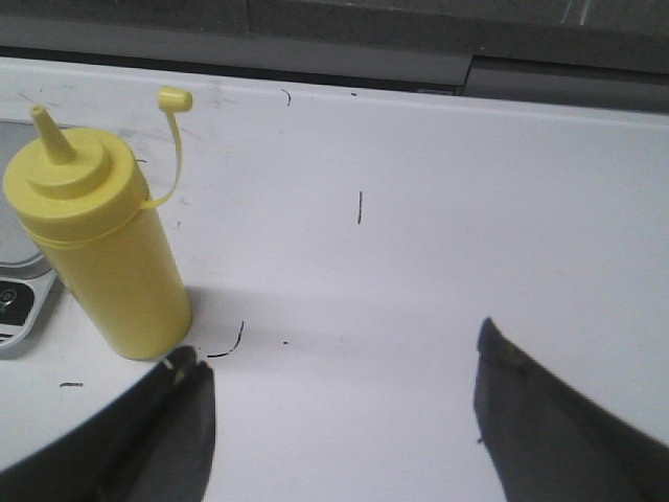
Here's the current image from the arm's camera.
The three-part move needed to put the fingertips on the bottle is twelve centimetres left, one centimetre up and thirteen centimetres forward.
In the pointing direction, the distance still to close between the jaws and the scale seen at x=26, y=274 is twenty-four centimetres.
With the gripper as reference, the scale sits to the left.
